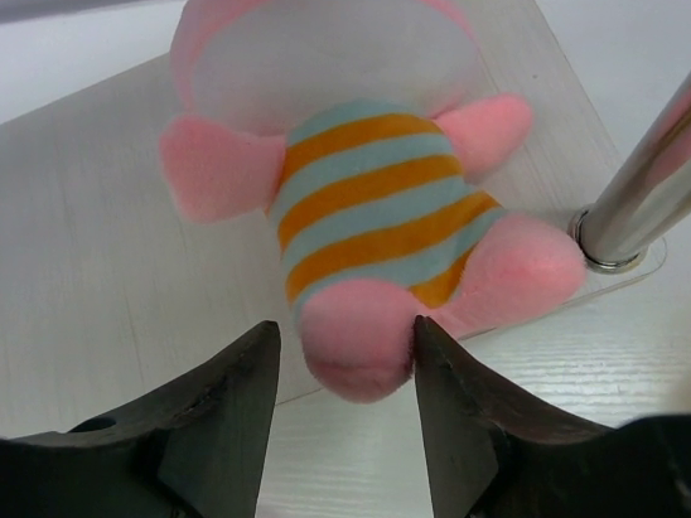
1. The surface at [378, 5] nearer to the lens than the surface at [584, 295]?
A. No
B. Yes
B. Yes
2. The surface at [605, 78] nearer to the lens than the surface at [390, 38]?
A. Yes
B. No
B. No
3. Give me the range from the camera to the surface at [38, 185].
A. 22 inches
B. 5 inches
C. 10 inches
C. 10 inches
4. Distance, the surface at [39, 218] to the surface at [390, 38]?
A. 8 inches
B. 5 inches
A. 8 inches
